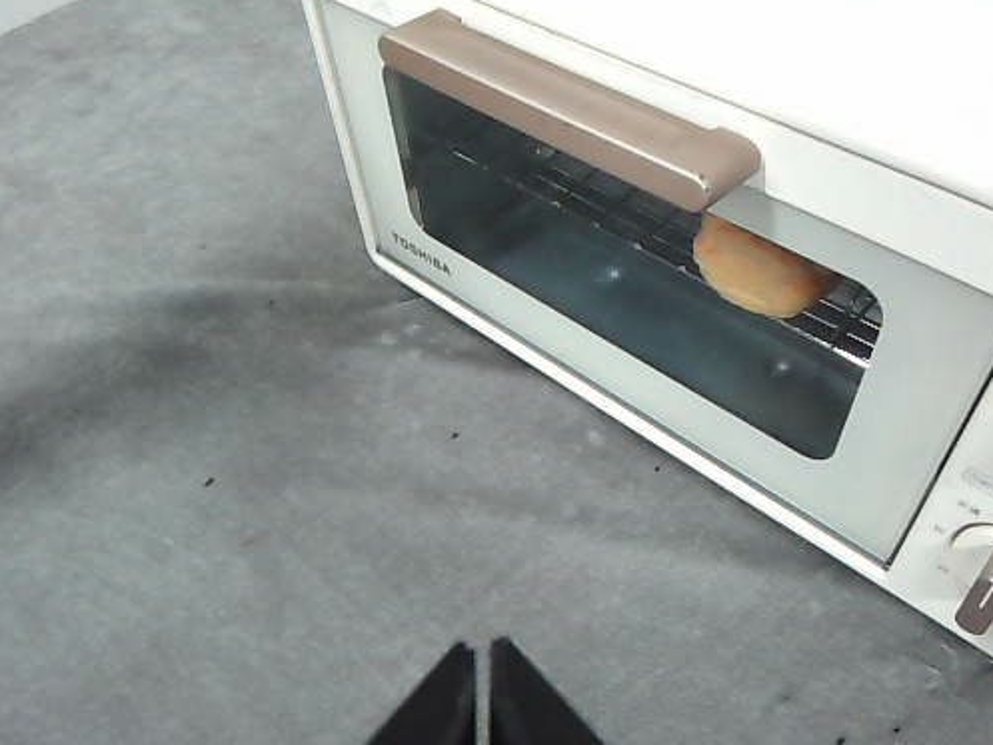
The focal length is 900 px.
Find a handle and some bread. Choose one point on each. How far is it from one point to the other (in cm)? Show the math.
Handle: at (682, 162), depth ≈ 24.9 cm
Bread: at (766, 286), depth ≈ 31.1 cm
Gap across the image ≈ 4.9 cm
Depth gap = 31.1 - 24.9 = 6.2 cm
Distance = √(gap across the image² + depth gap²) = √(4.9² + 6.2²) = 7.9 cm
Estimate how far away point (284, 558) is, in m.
0.417
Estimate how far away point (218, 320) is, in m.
0.514
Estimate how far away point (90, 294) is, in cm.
53.8
